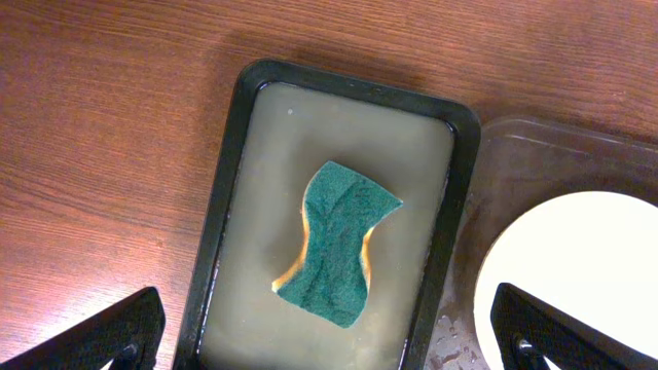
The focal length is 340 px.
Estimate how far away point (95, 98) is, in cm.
29.7
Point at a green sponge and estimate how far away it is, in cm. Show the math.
Position in the image: (339, 242)
Opposite edges: (311, 312), (362, 175)
Size in pixels = √((362 - 311)² + (312 - 175)²) = 146 px
Real size ≈ 11.4 cm
Depth = focal length × real size / size in pixels = 340 × 11.4 / 146 = 26.5 cm
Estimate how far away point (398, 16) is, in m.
0.292
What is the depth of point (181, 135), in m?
0.295
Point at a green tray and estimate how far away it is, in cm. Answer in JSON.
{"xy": [221, 185], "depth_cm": 27.2}
